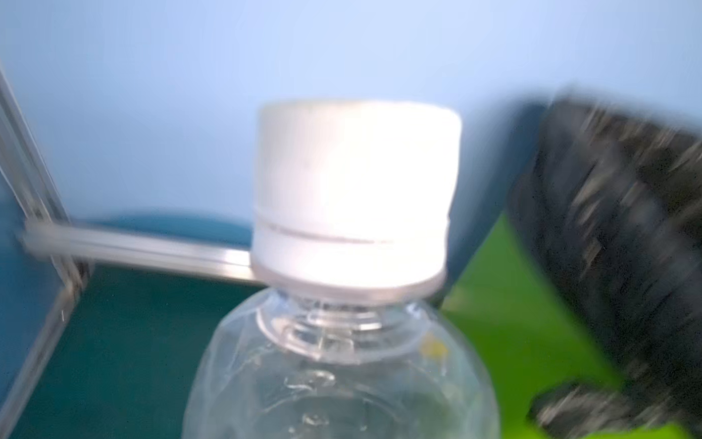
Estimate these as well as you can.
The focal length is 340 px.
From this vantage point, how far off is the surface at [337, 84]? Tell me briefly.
The camera is 0.371 meters from the surface at [337, 84].
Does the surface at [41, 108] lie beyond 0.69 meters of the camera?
No
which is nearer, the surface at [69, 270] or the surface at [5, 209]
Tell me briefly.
That's the surface at [5, 209].
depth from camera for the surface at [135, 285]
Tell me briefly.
Estimated at 0.486 meters.
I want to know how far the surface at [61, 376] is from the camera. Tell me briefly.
Looks like 0.378 meters.
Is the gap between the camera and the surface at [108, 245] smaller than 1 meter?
Yes
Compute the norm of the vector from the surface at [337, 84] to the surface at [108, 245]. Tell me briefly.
They're about 0.360 meters apart.
